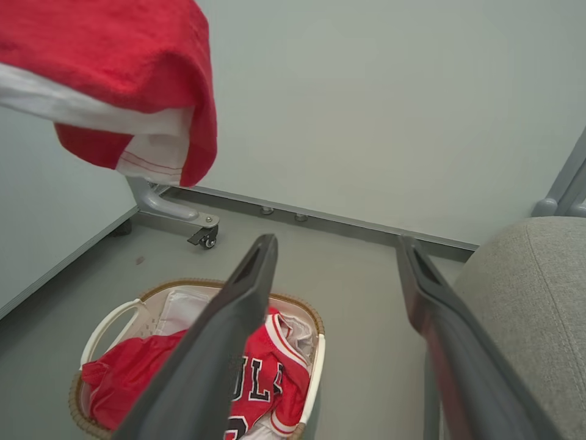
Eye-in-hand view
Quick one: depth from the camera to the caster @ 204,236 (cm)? Roughly 74.8 cm
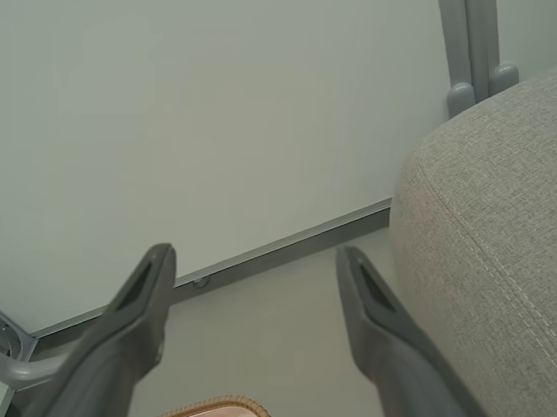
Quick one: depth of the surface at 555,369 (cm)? Roughly 21.2 cm
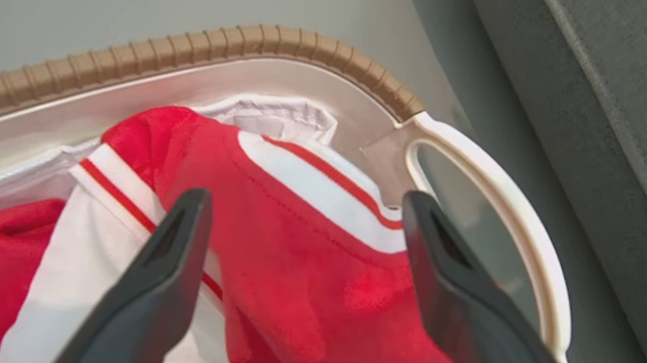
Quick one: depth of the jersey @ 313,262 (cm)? Roughly 13.3 cm
